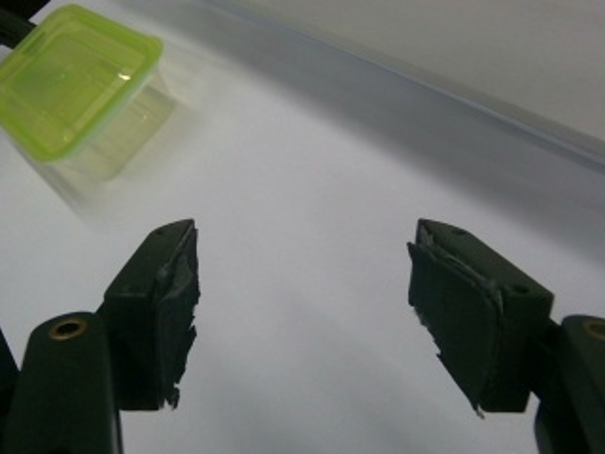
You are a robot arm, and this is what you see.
range to the green box at (69, 80) = 283 millimeters
depth of the surface at (541, 67) = 224 millimeters
farther object (the surface at (369, 209) | the surface at (214, 82)) = the surface at (214, 82)
